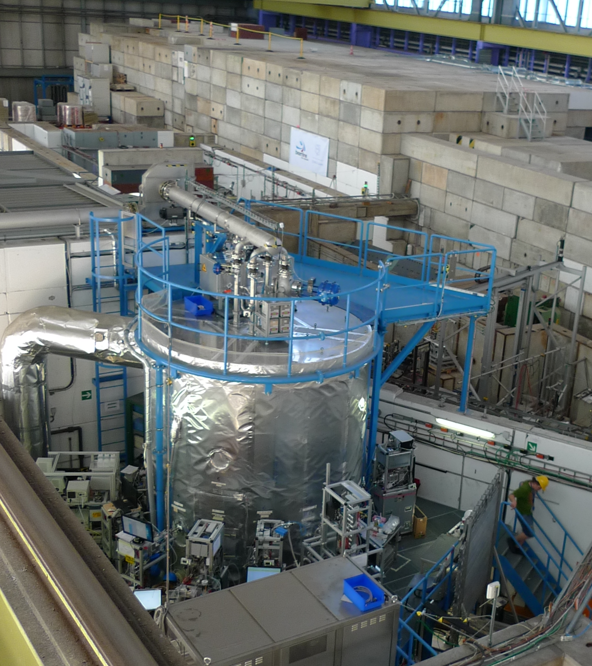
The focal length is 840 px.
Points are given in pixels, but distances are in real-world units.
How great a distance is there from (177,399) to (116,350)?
5.33 feet

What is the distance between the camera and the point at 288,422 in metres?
10.7

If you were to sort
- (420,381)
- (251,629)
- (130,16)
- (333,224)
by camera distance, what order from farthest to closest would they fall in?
(130,16), (333,224), (420,381), (251,629)

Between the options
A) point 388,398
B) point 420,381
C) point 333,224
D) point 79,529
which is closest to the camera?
point 79,529

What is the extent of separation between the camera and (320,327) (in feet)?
37.3

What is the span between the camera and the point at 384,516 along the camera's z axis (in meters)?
12.7

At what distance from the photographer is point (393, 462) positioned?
41.9 feet

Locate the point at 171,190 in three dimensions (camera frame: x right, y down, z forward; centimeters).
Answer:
(-209, -238, 1402)

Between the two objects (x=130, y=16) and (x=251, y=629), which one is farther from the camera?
(x=130, y=16)

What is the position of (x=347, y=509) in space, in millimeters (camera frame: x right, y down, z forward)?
(627, 2133, 10086)

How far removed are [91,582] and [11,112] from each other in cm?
4586

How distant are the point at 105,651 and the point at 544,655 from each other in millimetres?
4468

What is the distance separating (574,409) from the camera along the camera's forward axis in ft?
59.5

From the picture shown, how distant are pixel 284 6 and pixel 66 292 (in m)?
40.4

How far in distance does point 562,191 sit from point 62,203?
36.9ft

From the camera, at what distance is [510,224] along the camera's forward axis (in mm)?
21047

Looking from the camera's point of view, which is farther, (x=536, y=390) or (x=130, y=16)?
(x=130, y=16)

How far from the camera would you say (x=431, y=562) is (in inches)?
490

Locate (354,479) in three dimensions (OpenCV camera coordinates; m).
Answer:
(0.84, 2.10, 11.92)

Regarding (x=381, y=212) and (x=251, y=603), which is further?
(x=381, y=212)

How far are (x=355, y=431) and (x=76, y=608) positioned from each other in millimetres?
8338

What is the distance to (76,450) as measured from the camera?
14.3m

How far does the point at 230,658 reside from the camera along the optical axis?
7.51 metres
